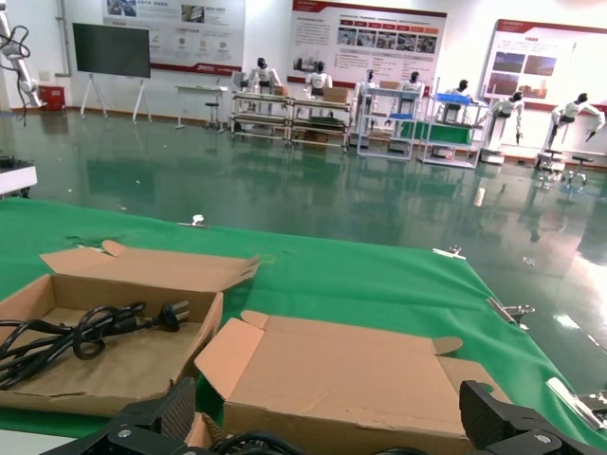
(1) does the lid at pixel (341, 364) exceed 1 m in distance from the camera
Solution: no
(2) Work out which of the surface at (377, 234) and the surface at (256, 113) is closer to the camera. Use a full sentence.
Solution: Between the surface at (377, 234) and the surface at (256, 113), the one closer to the camera is the surface at (377, 234).
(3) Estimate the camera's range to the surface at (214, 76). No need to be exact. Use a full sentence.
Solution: The surface at (214, 76) sits 6.3 m from the camera.
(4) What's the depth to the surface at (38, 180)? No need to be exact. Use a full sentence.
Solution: Relative to the camera, the surface at (38, 180) sits at a depth of 3.5 m.
